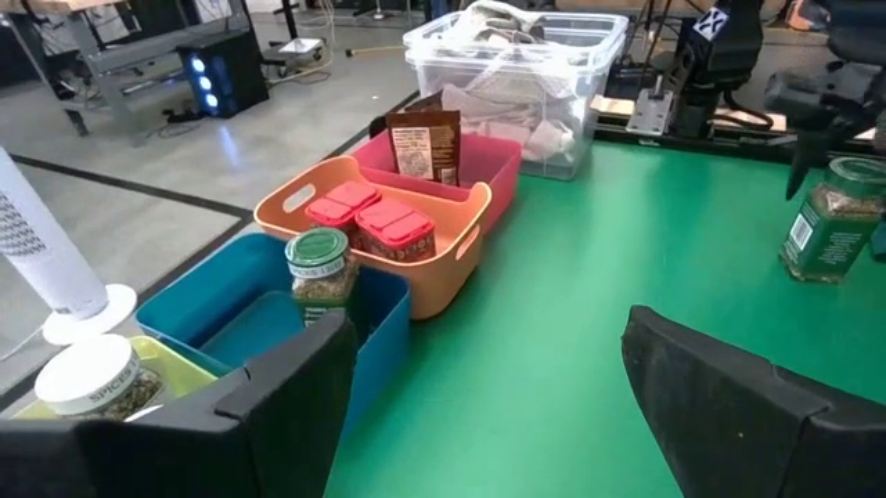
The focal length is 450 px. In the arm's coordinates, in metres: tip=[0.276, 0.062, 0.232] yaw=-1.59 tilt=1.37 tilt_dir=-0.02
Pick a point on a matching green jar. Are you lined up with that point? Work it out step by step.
Matching green jar: at (320, 267)
Going straight down, the gripper lands: below the image
Error right in the image ≈ -0.104 m
Error up in the image ≈ 0.185 m
Image right, in the arm's axes = (cos(yaw), sin(yaw)) = (cos(-1.59), sin(-1.59)) = (-0.019, -1.000)
Image up, in the arm's axes = (-sin(yaw), cos(yaw)) = (1.000, -0.019)
Move = error right × image right + error up × image up = -0.104 × (-0.019, -1.000) + 0.185 × (1.000, -0.019) = (0.187, 0.100) m
New position = tip + move = (0.276, 0.062) + (0.187, 0.100) = (0.463, 0.162) m
Distance to move = √(0.187² + 0.100²) = 0.212 m
Lined up (within 0.02 m)? 0.212 ≥ 0.02, so no
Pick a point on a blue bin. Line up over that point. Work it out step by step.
Blue bin: at (265, 311)
Going straight down, the gripper lands: below the image
Error right in the image ≈ -0.196 m
Error up in the image ≈ 0.265 m
Image right, in the arm's axes = (cos(yaw), sin(yaw)) = (cos(-1.59), sin(-1.59)) = (-0.019, -1.000)
Image up, in the arm's axes = (-sin(yaw), cos(yaw)) = (1.000, -0.019)
Move = error right × image right + error up × image up = -0.196 × (-0.019, -1.000) + 0.265 × (1.000, -0.019) = (0.269, 0.191) m
New position = tip + move = (0.276, 0.062) + (0.269, 0.191) = (0.545, 0.253) m
Distance to move = √(0.269² + 0.191²) = 0.330 m
Lined up to begin with (within 0.02 m)? 0.330 ≥ 0.02, so no
